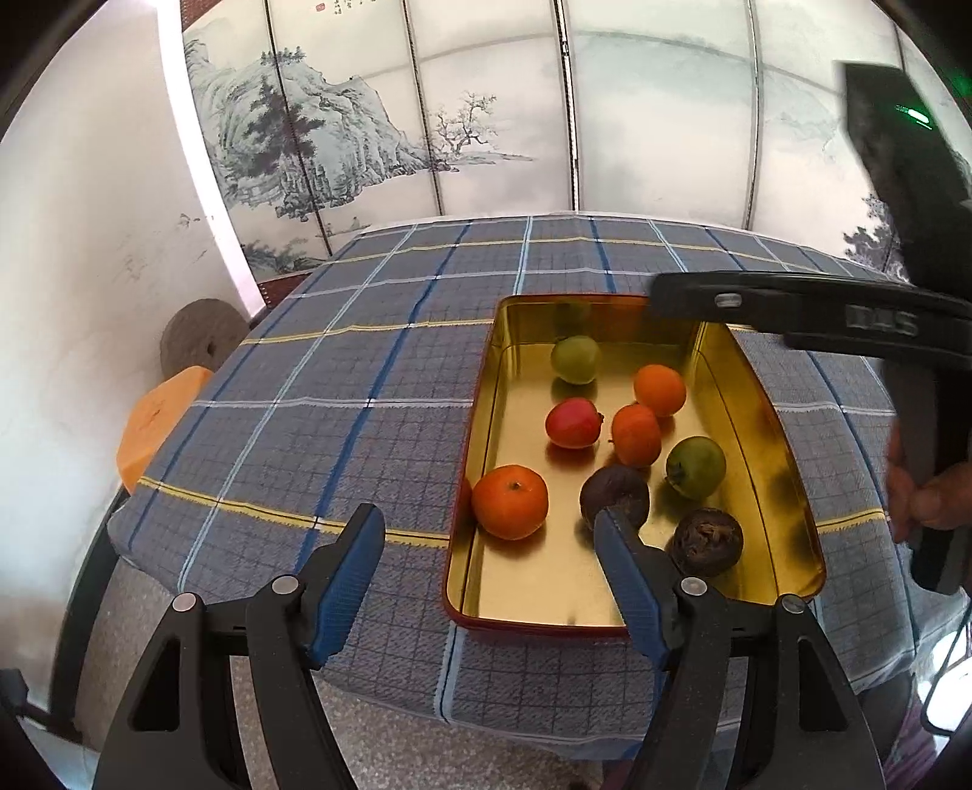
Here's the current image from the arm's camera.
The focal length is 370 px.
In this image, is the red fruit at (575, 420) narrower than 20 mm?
nope
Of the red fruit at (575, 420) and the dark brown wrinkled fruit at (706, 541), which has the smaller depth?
dark brown wrinkled fruit
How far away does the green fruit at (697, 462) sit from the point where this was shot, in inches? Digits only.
7
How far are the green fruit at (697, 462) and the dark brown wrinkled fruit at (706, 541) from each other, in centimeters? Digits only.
5
